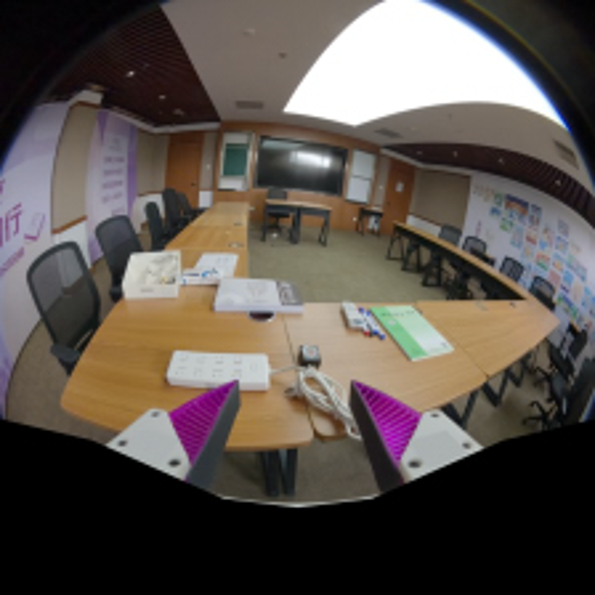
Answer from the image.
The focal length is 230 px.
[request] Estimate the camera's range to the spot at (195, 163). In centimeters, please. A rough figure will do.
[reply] Depth: 455 cm.
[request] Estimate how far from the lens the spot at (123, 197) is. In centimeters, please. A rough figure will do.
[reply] That's 304 cm.
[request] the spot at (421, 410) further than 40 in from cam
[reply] no
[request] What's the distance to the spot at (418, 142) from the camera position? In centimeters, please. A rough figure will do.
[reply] Roughly 362 cm.
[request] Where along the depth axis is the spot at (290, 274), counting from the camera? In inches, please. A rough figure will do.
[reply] It's about 114 in away.
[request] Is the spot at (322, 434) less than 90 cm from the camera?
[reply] yes
